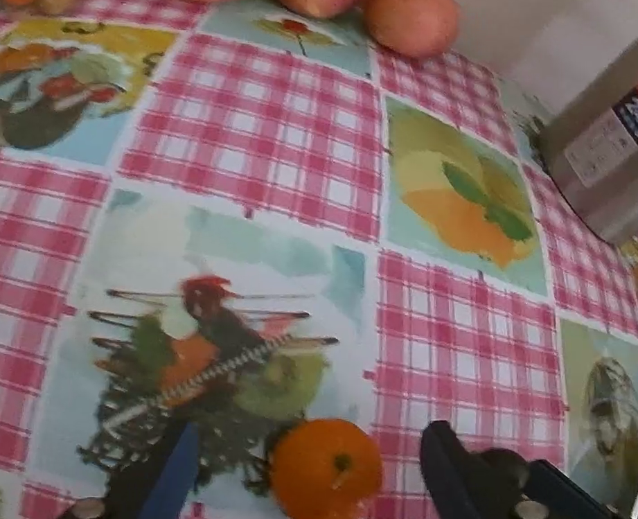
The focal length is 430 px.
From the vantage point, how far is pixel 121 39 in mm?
209

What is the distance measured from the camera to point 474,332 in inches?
7.77

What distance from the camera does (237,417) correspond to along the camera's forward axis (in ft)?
0.461

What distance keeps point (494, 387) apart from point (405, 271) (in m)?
0.071

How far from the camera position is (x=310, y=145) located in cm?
21.3

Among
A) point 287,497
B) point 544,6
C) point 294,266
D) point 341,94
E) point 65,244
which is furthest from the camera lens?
point 544,6

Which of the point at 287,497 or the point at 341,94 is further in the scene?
the point at 341,94

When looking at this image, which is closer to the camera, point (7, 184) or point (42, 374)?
point (42, 374)

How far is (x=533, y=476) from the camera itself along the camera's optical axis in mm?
158

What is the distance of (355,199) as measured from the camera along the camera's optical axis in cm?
20.7

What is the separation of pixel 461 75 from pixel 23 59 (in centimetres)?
32.5

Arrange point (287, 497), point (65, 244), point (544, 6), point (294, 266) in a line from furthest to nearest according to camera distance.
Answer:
point (544, 6)
point (294, 266)
point (65, 244)
point (287, 497)

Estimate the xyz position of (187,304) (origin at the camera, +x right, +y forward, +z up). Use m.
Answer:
(-0.049, 0.154, -0.016)

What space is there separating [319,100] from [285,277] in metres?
0.117

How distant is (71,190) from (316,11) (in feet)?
0.725

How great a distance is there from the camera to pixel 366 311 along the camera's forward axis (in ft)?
0.590

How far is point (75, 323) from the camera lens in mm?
134

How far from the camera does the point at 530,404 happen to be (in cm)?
19.1

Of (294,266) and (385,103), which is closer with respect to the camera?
(294,266)

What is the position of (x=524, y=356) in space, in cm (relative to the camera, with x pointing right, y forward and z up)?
(11.0, 20.4, -4.9)

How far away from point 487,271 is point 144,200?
0.576 ft

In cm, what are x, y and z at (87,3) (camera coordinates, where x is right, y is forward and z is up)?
(-15.2, 22.0, 18.0)
